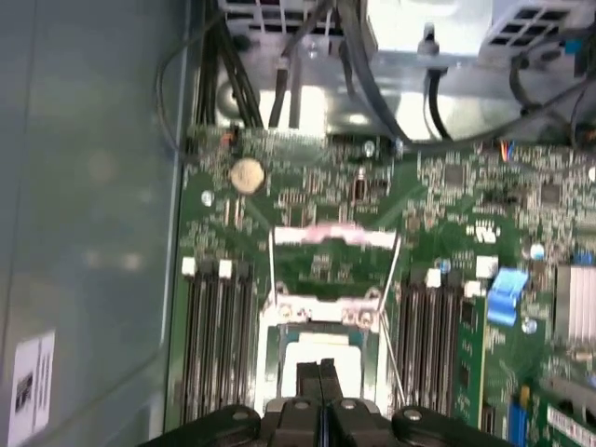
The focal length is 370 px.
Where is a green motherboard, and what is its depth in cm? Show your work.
Pixel: (345, 249)
Edge pixels: (176, 278), (556, 293)
Span in pixels = sqrt((556 - 176)**2 + (293 - 278)**2) = 380 px
Actual span ~ 22.5 cm
Depth = focal length * actual span / span in pixels = 370 * 22.5 / 380 = 21.9 cm
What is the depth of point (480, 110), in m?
0.234
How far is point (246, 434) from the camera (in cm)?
9.5
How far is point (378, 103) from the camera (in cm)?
17.0
